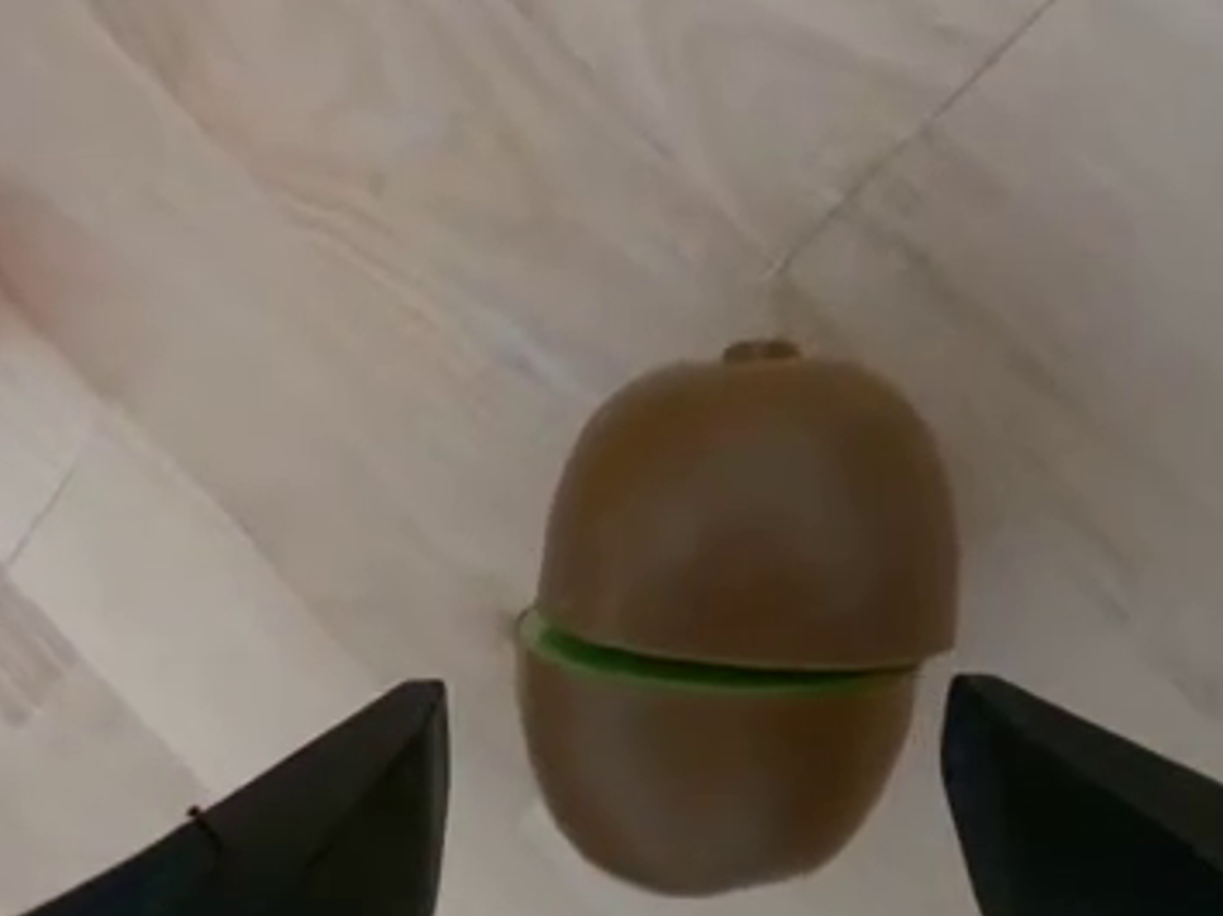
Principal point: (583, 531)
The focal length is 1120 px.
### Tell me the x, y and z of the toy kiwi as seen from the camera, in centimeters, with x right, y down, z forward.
(1.6, 0.9, 11.7)

